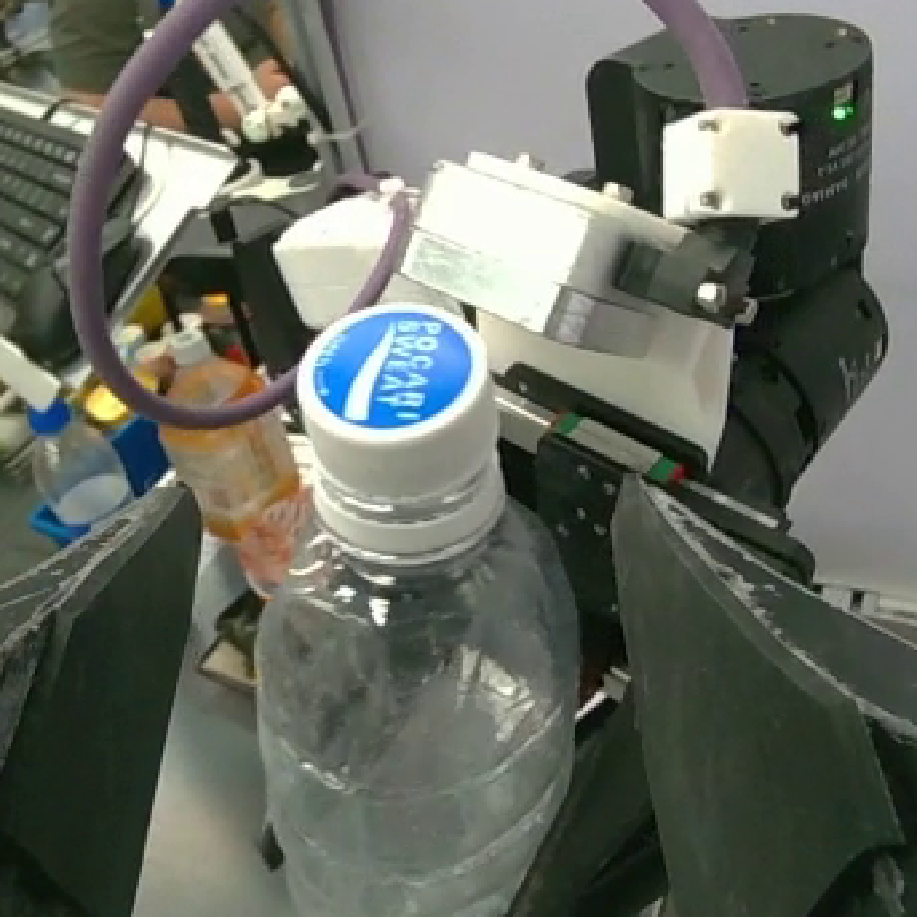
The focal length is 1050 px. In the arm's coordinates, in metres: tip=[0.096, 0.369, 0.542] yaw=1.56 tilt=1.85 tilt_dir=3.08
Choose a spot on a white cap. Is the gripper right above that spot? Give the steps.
White cap: pixel (399, 405)
Going straight down, the gripper lands at: (465, 729)
Offset right in the image ≈ 0.001 m
Offset up in the image ≈ 0.011 m
Image right, in the arm's axes = (cos(yaw), sin(yaw)) = (cos(1.56), sin(1.56)) = (0.011, 1.000)
Image up, in the arm's axes = (-sin(yaw), cos(yaw)) = (-1.000, 0.011)
Move = offset right × image right + offset up × image up = 0.001 × (0.011, 1.000) + 0.011 × (-1.000, 0.011) = (-0.011, 0.001) m
Goal = tip + move = (0.096, 0.369) + (-0.011, 0.001) = (0.085, 0.370) m
Length of the move = √((-0.011)² + 0.001²) = 0.011 m
Lined up (within 0.02 m)? 0.011 < 0.02, so yes
